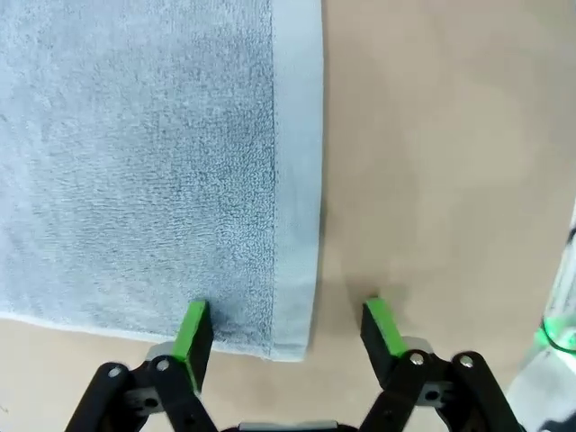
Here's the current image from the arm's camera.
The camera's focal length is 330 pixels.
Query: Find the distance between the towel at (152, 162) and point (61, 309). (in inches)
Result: Roughly 4.5 in in a straight line.
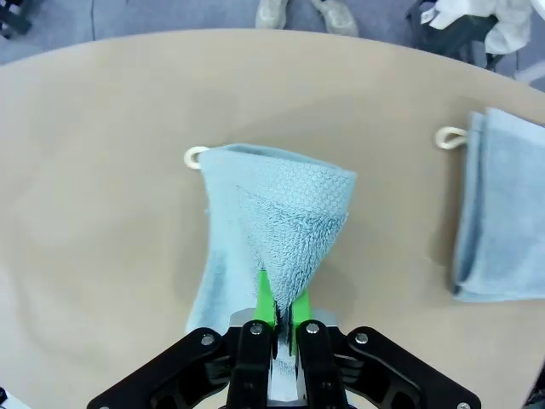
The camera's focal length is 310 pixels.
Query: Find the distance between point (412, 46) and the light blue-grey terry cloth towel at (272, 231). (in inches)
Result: Roughly 50.8 in in a straight line.
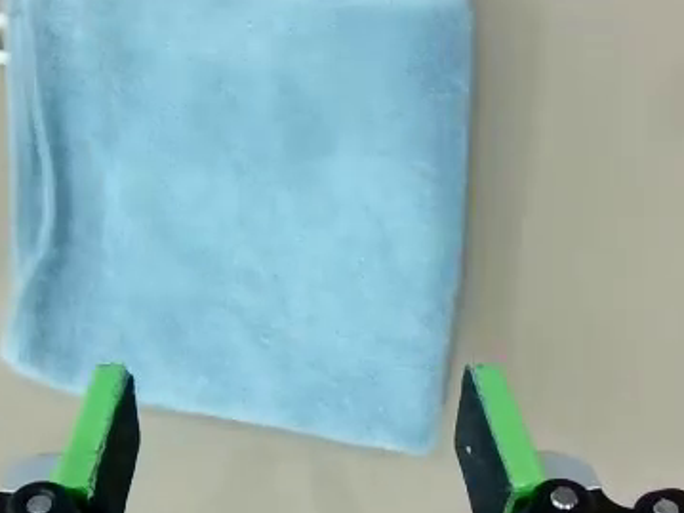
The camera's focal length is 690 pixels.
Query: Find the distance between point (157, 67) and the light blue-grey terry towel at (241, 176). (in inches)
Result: Roughly 2.1 in in a straight line.
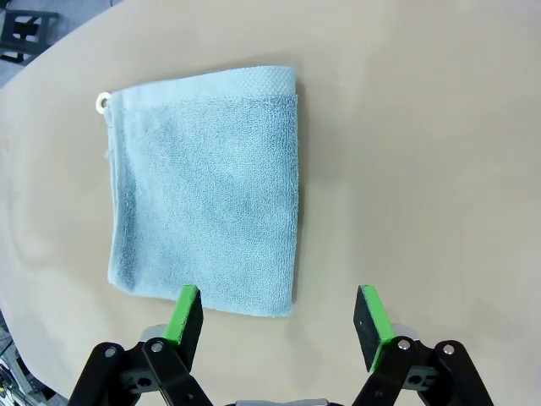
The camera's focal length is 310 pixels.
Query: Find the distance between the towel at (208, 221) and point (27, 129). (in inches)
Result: Roughly 12.2 in in a straight line.
